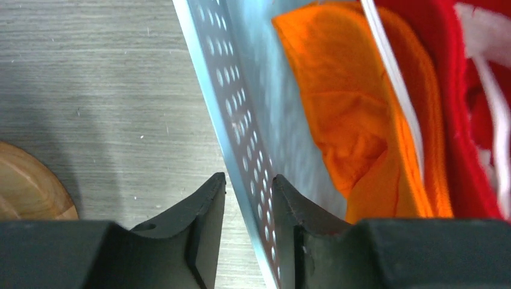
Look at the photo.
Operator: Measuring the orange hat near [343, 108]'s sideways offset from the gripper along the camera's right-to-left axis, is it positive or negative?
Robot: negative
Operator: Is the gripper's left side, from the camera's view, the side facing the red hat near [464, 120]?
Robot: no
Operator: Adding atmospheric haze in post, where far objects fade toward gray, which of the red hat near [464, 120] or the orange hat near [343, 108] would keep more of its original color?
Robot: the red hat
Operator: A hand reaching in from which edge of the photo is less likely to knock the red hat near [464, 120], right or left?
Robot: left
